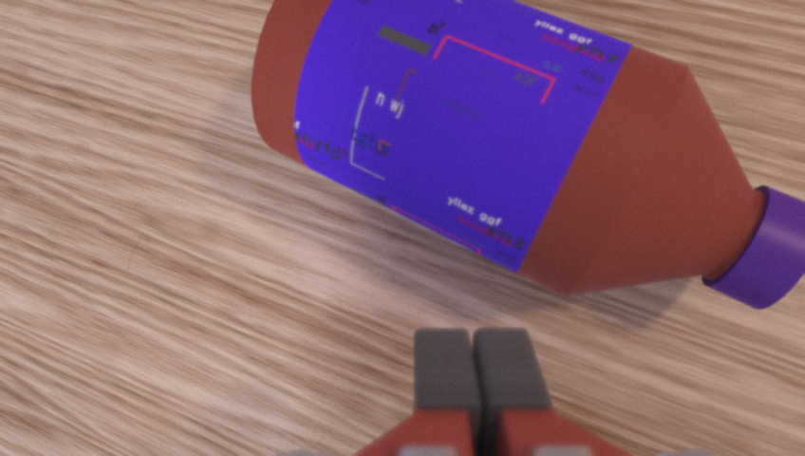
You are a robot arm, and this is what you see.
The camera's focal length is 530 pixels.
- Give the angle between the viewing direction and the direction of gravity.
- 14°.
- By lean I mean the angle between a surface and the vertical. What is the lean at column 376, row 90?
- 75°.
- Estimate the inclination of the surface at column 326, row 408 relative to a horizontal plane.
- 0°.
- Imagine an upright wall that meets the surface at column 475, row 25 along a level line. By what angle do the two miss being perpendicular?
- 29°.
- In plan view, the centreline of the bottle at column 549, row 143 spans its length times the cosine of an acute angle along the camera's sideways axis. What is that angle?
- 27°.
